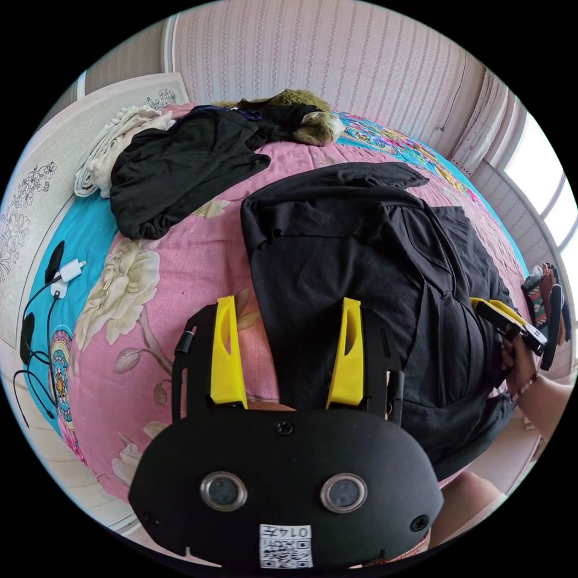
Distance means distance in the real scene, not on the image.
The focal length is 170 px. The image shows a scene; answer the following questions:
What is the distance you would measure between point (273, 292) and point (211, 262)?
0.088 m

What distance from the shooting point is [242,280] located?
18.2 cm

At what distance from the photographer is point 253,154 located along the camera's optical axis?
0.279 meters

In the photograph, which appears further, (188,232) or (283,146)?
(283,146)

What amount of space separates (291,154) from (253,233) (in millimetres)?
314

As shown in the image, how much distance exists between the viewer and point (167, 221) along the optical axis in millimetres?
205

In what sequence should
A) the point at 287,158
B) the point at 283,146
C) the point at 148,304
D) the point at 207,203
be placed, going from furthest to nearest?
the point at 283,146, the point at 287,158, the point at 207,203, the point at 148,304

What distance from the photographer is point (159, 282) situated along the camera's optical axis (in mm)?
169

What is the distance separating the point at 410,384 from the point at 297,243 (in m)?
0.201

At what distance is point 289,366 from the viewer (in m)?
0.137

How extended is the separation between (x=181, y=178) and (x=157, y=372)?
291 millimetres

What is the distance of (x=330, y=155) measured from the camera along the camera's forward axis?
1.148 feet

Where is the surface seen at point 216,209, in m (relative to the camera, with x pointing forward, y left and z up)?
(0.225, 0.114, 0.129)

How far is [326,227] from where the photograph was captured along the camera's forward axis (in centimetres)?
21.2

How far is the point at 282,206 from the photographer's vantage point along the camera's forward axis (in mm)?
203

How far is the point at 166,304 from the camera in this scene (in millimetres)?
157

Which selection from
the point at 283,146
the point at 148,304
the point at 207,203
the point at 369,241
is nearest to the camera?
the point at 148,304

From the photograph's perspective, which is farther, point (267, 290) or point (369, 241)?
point (369, 241)

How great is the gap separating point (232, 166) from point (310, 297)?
0.929 feet

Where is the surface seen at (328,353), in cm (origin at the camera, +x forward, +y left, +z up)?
(14.5, -3.4, -5.3)

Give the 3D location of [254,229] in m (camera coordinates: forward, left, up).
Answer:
(0.181, 0.041, 0.073)

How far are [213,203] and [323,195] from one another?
171 millimetres

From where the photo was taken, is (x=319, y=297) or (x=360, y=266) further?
(x=360, y=266)
